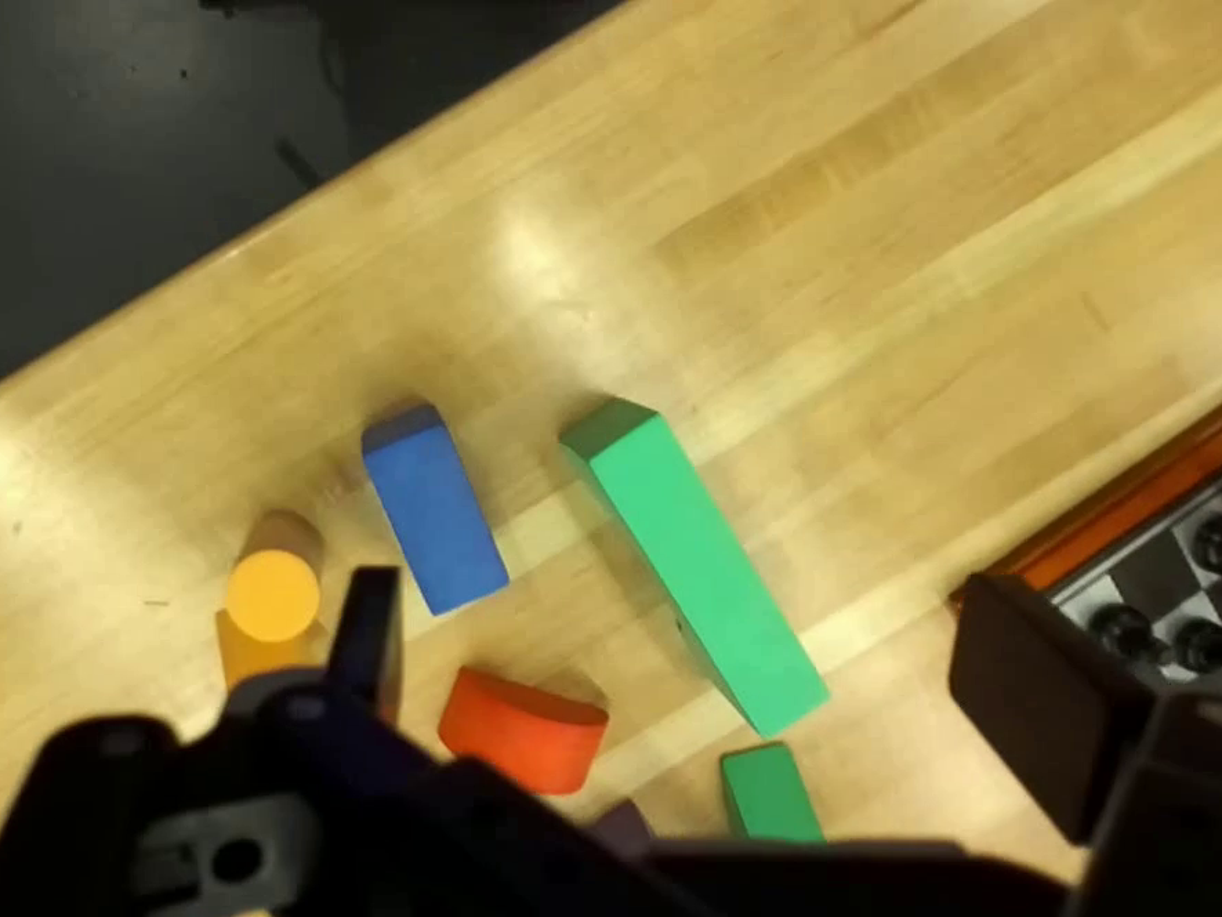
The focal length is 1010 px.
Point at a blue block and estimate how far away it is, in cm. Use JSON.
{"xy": [406, 450], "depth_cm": 40.7}
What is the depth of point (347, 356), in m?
0.47
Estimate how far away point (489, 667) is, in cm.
50.5
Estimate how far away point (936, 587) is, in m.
0.53
